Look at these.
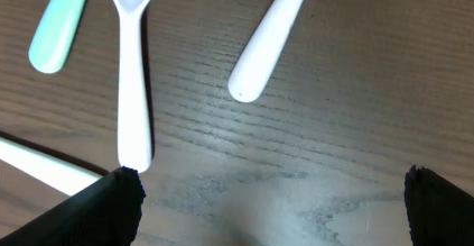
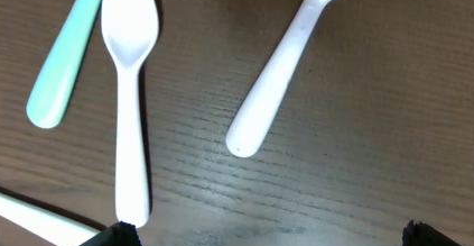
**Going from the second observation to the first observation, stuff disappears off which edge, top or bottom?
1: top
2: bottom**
1

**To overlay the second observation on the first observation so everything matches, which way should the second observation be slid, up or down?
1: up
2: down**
1

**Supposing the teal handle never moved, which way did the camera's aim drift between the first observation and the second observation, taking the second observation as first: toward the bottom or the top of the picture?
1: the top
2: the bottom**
2

